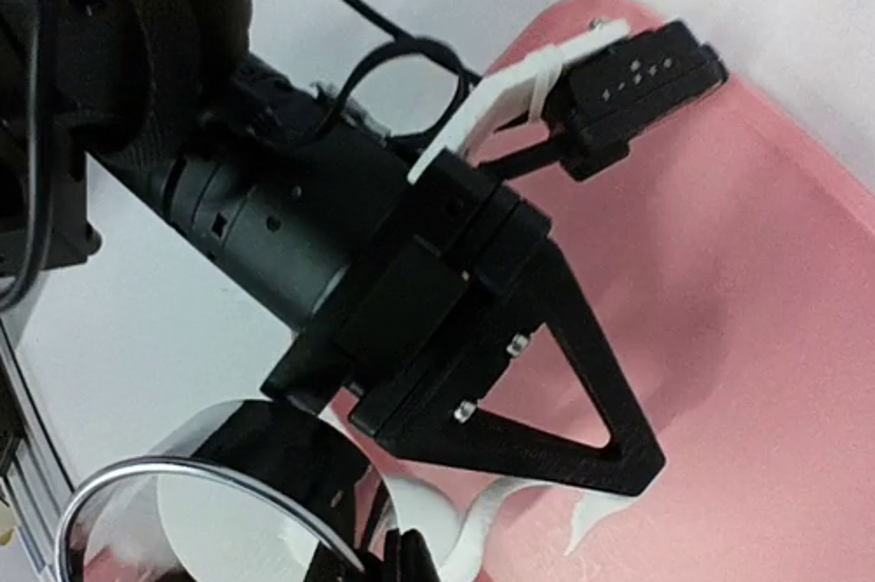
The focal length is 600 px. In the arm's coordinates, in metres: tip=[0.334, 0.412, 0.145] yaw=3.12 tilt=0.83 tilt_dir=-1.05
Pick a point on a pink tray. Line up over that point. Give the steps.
Pink tray: at (776, 318)
Spot straight below the gripper: (396, 550)
Gap right in the picture: about 0.081 m
Gap up in the picture: about 0.047 m
Picture right, in the arm's axes = (cos(yaw), sin(yaw)) = (cos(3.12), sin(3.12)) = (-1.000, 0.022)
Picture up, in the arm's axes = (-sin(yaw), cos(yaw)) = (-0.022, -1.000)
Move = gap right * picture right + gap up * picture up = 0.081 * (-1.000, 0.022) + 0.047 * (-0.022, -1.000) = (-0.082, -0.045) m
New position = tip + move = (0.334, 0.412) + (-0.082, -0.045) = (0.252, 0.367) m
Distance to move = sqrt((-0.082)^2 + (-0.045)^2) = 0.094 m
Lined up already (within 0.02 m)? 0.094 >= 0.02, so no
